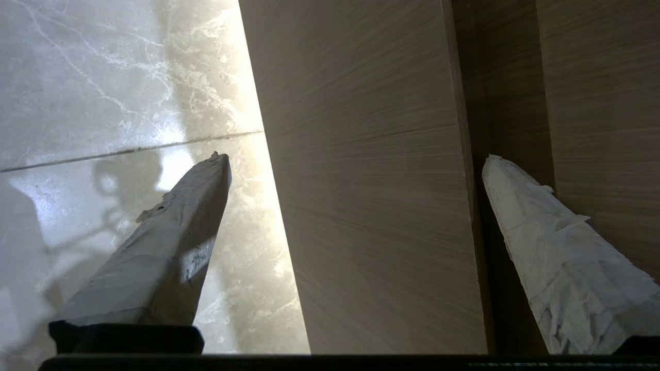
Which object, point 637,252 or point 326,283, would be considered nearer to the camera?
point 637,252

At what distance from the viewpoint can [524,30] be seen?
0.106 meters

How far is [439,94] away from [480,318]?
0.096 meters

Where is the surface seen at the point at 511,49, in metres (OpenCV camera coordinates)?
(0.062, -0.047, 0.113)

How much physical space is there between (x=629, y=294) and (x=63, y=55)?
0.616m

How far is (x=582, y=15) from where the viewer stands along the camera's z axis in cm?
8.5

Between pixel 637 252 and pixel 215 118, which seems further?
pixel 215 118

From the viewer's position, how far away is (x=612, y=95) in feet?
0.274

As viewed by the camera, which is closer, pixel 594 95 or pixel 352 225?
pixel 594 95

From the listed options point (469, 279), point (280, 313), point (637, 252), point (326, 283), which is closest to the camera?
point (637, 252)

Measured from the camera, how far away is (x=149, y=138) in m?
0.504

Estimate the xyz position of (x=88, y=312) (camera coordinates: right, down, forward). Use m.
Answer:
(-0.047, 0.024, 0.063)

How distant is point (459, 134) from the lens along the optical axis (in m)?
0.129

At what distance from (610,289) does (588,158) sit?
40 mm

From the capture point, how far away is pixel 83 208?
46.8 centimetres

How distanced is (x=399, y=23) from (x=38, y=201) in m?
0.535

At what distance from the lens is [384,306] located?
0.659 feet

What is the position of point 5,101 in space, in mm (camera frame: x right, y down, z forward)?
(-426, -110, 429)

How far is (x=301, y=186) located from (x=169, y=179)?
33.1 cm

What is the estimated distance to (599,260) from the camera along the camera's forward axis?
74 millimetres

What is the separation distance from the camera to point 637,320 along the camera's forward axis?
0.063 meters

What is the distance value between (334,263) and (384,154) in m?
0.120

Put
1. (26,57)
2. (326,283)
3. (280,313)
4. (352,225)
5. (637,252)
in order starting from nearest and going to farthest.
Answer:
1. (637,252)
2. (352,225)
3. (326,283)
4. (26,57)
5. (280,313)
